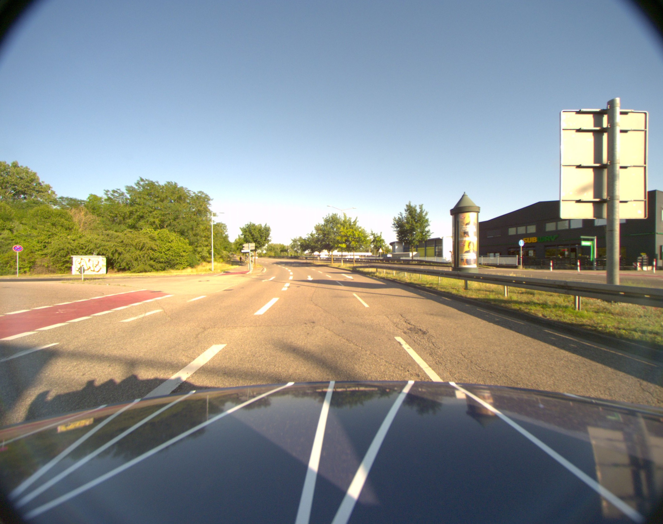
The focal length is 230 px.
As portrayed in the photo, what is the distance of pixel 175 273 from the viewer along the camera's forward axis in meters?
28.8

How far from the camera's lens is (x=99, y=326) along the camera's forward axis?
20.6 ft

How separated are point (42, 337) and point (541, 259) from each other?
38.4 meters

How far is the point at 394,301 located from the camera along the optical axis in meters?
8.79

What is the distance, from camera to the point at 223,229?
4440 centimetres

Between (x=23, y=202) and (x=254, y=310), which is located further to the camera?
(x=23, y=202)

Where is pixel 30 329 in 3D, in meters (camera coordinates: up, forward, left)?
(-1.68, 6.05, 7.86)

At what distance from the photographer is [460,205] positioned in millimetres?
14815

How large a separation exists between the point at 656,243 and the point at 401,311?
31403 mm

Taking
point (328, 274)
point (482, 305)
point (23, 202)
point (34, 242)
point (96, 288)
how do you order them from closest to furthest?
point (482, 305) < point (96, 288) < point (328, 274) < point (34, 242) < point (23, 202)

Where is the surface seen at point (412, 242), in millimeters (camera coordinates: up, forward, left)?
(3569, 37308, -12813)

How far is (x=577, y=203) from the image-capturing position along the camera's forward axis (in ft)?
21.3

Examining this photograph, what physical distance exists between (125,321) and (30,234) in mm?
34897

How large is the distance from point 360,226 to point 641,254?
27.4 m

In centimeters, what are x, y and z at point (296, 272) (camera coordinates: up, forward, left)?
(-96, 2726, 426)

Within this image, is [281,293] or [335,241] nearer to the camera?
[281,293]

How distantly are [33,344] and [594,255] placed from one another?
3690cm

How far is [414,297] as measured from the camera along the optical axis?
966 cm

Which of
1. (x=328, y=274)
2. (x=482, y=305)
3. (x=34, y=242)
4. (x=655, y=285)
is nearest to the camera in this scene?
(x=482, y=305)

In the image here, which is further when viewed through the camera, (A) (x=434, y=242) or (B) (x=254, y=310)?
(A) (x=434, y=242)

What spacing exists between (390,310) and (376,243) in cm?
4347

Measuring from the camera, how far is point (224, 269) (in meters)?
34.9

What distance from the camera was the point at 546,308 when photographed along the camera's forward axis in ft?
20.9
